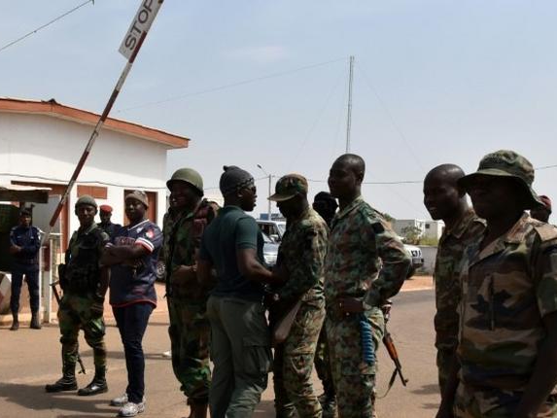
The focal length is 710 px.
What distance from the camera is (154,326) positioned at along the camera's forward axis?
11324 mm

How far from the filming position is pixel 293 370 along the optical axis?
4602 mm

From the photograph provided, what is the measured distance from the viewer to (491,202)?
272 cm

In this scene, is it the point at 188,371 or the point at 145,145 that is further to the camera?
the point at 145,145

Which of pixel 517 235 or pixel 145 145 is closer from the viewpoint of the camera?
pixel 517 235

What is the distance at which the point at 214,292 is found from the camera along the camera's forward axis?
460 centimetres

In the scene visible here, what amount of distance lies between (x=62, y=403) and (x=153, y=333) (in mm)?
4194

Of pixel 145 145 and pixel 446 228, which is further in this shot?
pixel 145 145

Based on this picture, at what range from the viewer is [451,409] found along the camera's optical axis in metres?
2.94

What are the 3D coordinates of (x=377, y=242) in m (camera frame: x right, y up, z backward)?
(0.61, -0.21, -4.32)

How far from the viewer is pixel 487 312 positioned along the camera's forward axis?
8.73ft

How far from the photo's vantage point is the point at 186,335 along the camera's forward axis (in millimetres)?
5276

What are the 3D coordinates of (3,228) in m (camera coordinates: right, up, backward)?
(-5.76, -0.42, -14.79)

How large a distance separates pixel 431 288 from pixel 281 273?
53.7ft

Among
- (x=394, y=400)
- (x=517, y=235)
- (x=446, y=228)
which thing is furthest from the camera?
(x=394, y=400)

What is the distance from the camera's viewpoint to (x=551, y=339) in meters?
2.47

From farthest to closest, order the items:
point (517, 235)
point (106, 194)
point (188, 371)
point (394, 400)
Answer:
point (106, 194) > point (394, 400) > point (188, 371) > point (517, 235)

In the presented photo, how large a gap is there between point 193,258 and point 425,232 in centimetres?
5258

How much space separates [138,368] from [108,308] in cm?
800

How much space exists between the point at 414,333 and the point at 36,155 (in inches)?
418

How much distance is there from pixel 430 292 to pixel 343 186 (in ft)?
49.0

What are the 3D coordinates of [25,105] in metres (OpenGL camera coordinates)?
(-5.95, 2.43, -16.61)

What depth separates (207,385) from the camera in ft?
17.1
